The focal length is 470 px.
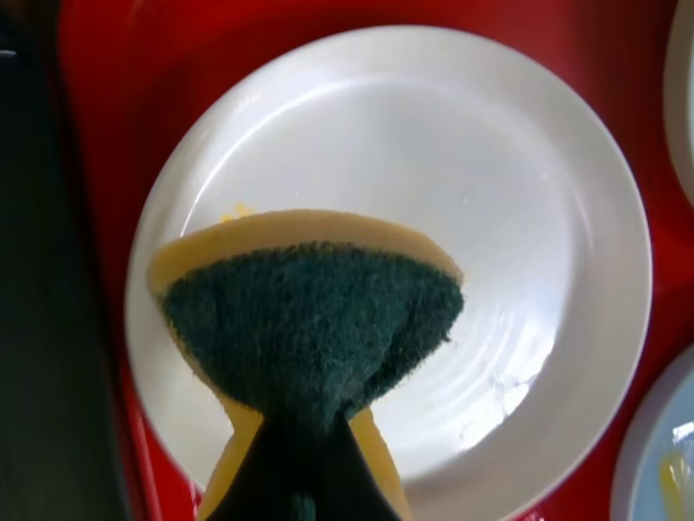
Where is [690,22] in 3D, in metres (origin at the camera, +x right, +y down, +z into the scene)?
(0.118, -0.082, 0.170)

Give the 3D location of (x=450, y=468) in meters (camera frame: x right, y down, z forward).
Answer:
(0.043, 0.086, 0.198)

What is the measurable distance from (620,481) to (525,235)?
11.5cm

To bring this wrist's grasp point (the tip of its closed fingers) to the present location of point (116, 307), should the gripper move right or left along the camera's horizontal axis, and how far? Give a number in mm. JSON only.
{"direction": "left", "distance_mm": 73}

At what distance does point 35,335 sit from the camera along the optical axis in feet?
0.512

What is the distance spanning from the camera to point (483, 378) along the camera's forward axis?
0.196 metres

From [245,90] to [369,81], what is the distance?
1.69 inches

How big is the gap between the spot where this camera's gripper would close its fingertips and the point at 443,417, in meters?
0.115

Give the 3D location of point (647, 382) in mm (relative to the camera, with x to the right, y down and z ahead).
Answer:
(128, 52, 210)

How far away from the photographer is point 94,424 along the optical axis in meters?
0.165

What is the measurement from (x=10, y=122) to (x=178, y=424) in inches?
4.54

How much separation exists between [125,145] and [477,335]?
150 mm

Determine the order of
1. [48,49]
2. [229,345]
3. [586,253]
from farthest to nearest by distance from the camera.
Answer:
[586,253], [48,49], [229,345]

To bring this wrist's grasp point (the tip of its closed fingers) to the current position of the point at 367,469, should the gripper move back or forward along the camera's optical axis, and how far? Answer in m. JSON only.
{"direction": "back", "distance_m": 0.026}

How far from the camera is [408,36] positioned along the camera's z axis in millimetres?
150

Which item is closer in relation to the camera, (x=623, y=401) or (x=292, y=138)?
(x=292, y=138)

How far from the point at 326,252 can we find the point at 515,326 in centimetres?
13.7

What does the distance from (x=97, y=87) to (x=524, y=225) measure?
16.2cm

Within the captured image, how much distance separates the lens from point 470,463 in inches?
7.78

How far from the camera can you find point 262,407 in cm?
7.9

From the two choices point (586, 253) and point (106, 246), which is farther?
point (586, 253)

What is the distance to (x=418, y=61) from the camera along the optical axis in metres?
0.157

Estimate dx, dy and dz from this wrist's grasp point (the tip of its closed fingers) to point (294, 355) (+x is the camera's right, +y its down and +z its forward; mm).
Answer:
(0, -18, -17)

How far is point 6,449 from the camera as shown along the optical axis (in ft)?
0.524

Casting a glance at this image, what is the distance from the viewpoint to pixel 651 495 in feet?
0.692

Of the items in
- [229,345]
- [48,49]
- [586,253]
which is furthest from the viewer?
[586,253]

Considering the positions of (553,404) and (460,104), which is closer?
(460,104)
